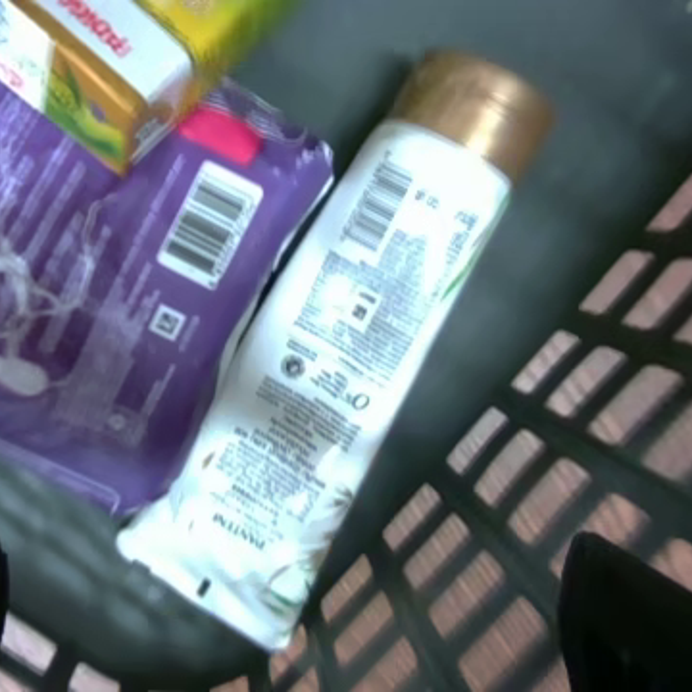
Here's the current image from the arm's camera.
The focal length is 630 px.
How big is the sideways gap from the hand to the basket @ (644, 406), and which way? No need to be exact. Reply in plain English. The side-to-side move that centers the gripper on the basket is 10 centimeters to the right.
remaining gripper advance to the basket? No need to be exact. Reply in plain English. Counting only the direction the gripper points, the basket is ahead of the jaw tips by 8 centimeters.
